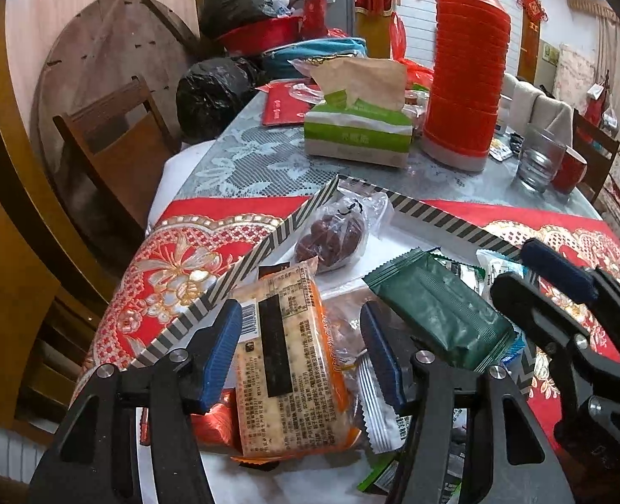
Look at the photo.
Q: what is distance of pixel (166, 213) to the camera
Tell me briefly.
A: Measured from the camera, pixel (166, 213) is 29 centimetres away.
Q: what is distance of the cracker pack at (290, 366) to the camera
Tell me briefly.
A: Measured from the camera, the cracker pack at (290, 366) is 12 centimetres away.
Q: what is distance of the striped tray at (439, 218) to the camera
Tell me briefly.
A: Measured from the camera, the striped tray at (439, 218) is 22 centimetres away.
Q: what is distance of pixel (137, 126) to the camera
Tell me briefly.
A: Measured from the camera, pixel (137, 126) is 59 centimetres away.
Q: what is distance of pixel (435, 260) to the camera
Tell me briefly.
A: Measured from the camera, pixel (435, 260) is 16 centimetres away.
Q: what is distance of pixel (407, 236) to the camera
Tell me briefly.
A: Measured from the camera, pixel (407, 236) is 25 centimetres away.
